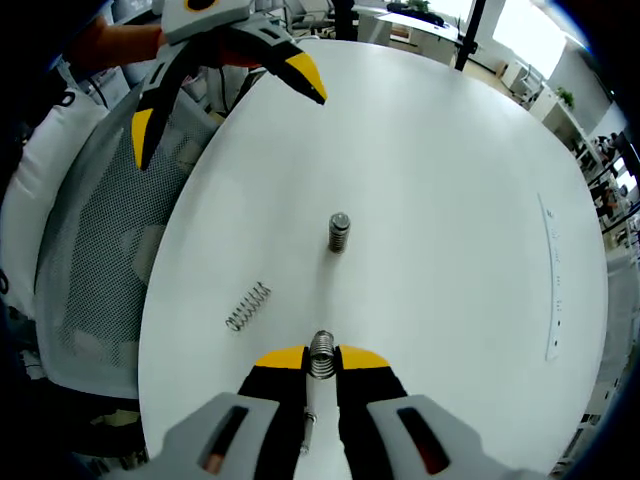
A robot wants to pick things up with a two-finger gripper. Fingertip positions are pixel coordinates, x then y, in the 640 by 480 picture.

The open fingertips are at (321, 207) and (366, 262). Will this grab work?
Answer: Yes

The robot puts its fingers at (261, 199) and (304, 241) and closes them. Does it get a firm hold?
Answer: No

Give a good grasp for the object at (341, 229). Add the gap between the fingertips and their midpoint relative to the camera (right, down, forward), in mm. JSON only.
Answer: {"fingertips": [[315, 232], [360, 239]], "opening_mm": 38, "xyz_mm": [12, -10, 174]}

